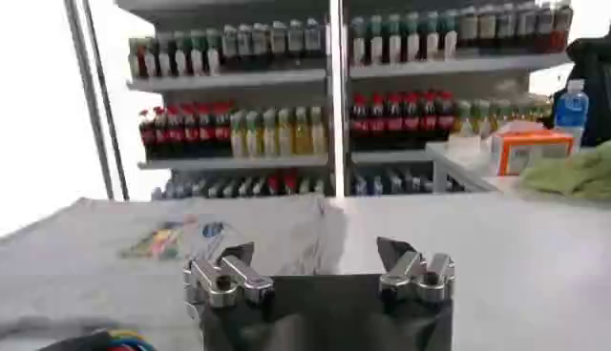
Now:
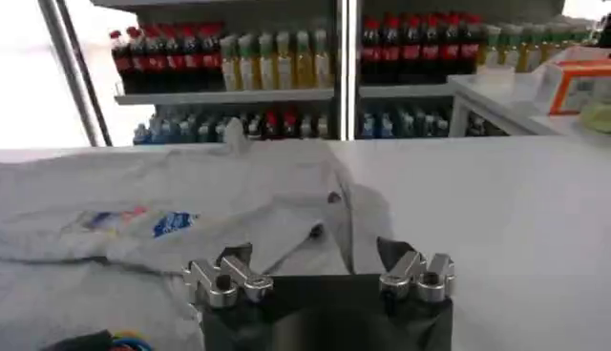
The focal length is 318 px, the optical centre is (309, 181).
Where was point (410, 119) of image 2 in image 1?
[399, 181]
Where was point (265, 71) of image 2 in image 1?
[268, 141]
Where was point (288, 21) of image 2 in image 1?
[290, 99]
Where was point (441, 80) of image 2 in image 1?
[421, 147]
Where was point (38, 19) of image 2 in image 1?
[81, 101]
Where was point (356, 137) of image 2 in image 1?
[346, 195]
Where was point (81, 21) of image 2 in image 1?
[116, 101]
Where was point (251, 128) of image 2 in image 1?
[255, 190]
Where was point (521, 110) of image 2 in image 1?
[477, 172]
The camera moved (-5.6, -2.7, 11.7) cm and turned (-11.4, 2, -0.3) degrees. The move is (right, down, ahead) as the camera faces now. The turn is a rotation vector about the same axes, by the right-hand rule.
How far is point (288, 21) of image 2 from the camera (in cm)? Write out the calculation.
Same point in image 1: (290, 99)
Lens distortion: small
With the camera's turn undone = (290, 99) rotated by (11.4, -2, 0.3) degrees = (278, 26)
Shift in x = 278 - 288 = -10 px
Pixels from centre = 278 - 309 = -31 px
Depth = (focal length * move right - pixels from centre * move ahead) / shift = (318 * (-5.6) - (-31) * 11.7) / (-10) = (-1780.8 - (-362.7)) / (-10) = -1418.1 / (-10) = 141.8 cm
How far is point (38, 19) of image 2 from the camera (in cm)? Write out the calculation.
Same point in image 1: (81, 101)
Lens distortion: small
With the camera's turn undone = (81, 101) rotated by (11.4, -2, 0.3) degrees = (46, 24)
Shift in x = 46 - 38 = 8 px, too small to triangulate
Depth by eye ≈ 176.3 cm
